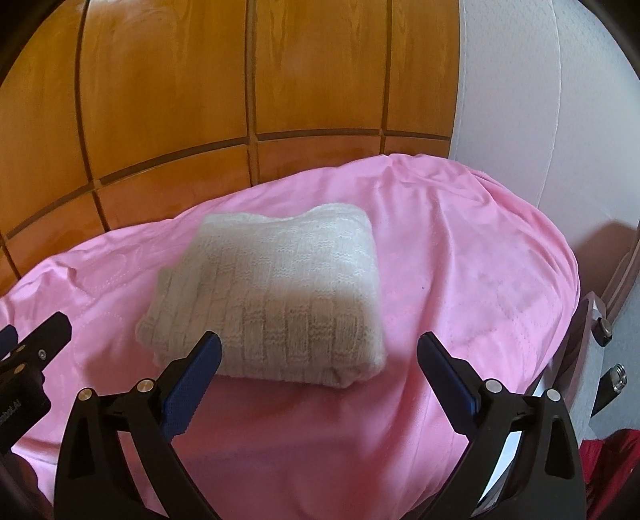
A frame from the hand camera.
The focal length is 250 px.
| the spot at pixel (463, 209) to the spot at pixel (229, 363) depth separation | 30.4 cm |
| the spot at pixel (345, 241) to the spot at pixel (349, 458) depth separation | 10.9 cm |
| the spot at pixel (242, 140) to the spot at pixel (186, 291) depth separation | 26.5 cm |
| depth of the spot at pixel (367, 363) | 17.8 cm |
